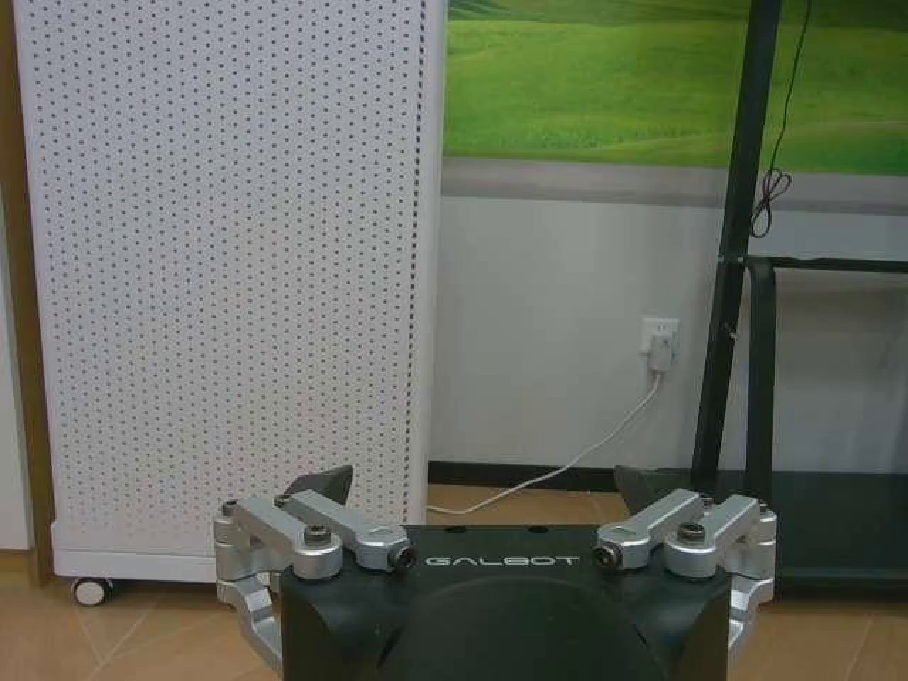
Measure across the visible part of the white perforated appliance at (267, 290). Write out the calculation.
Actual span: about 54.4 cm
Edge pixels: (39, 290), (430, 290)
Apparent span = 430 - 39 = 391 px
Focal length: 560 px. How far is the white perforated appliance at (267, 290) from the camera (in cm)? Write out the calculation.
Distance from the camera = focal length * actual span / apparent span = 560 * 54.4 / 391 = 77.9 cm
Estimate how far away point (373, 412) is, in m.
0.796
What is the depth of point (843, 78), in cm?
119.9
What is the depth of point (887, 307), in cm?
128.6
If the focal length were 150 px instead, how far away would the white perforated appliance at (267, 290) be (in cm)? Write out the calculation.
Distance from the camera = focal length * actual span / apparent span = 150 * 54.4 / 391 = 20.9 cm
